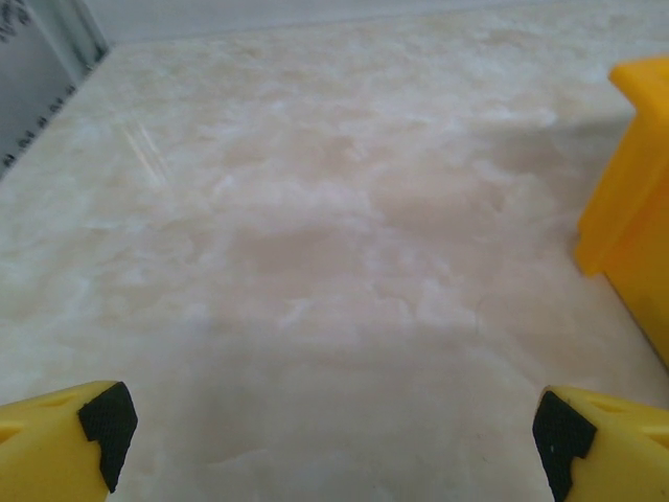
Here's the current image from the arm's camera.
**Question:** With depth held fixed, what translation aligns the gripper with the orange bin seen at <623, 225>, in cm?
**Answer:** For the TCP to aim directly at the orange bin seen at <623, 225>, the required in-plane correction is 11.0 centimetres to the right and 1.5 centimetres up.

**Question:** What is the projected distance from the fingertips to the orange bin seen at <623, 225> along the approach direction, in cm?
**Answer:** Projected onto the approach axis, the distance from the fingertips to the orange bin seen at <623, 225> comes to 7.4 centimetres.

